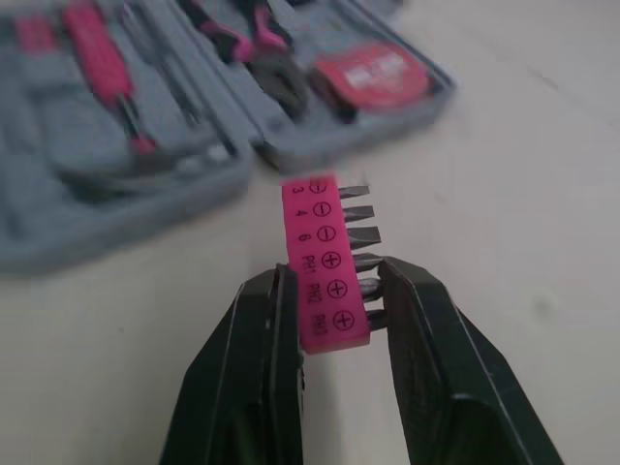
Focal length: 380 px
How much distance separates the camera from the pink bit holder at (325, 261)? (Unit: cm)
9.9 cm
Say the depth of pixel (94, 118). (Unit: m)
0.203 m
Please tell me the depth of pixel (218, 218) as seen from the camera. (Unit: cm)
18.4 cm
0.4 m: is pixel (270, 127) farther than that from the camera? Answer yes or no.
No
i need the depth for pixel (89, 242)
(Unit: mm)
160 mm
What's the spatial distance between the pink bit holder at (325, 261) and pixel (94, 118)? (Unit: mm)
172 mm
